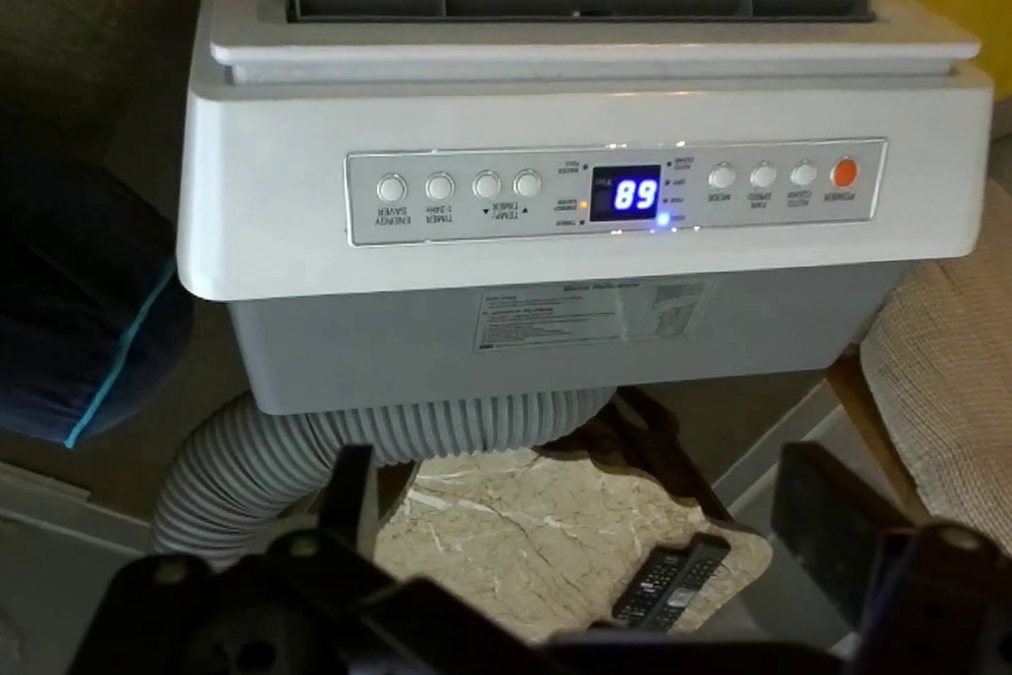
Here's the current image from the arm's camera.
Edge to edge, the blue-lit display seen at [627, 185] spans 3.9 centimetres.
